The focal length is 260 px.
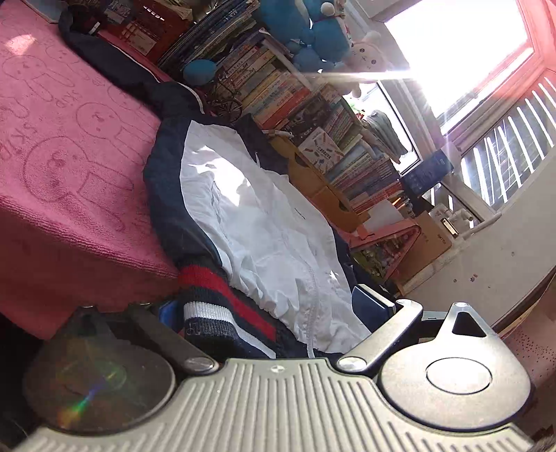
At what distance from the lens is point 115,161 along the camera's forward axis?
0.20 meters

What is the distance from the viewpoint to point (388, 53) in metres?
0.71

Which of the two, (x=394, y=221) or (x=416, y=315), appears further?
(x=394, y=221)

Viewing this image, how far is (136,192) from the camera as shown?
0.20 meters

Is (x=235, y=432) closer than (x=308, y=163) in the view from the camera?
Yes

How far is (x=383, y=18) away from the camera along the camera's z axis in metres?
0.63

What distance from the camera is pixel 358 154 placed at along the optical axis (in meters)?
0.81

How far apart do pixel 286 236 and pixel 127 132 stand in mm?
270

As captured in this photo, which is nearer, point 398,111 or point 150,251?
point 150,251

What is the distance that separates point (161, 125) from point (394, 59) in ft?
2.81

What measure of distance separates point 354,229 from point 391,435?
0.95 metres

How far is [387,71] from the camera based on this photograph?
702 millimetres

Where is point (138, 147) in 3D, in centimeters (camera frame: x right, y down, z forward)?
(-15.0, -8.4, 24.6)

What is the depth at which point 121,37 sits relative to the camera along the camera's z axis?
40.3 centimetres

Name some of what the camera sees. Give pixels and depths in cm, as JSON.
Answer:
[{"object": "pink blanket", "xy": [63, 181], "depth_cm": 13.7}]

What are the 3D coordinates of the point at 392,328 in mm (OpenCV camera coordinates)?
(38, 34, 76)

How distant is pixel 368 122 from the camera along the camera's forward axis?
0.83m

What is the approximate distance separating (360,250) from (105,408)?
84.2cm
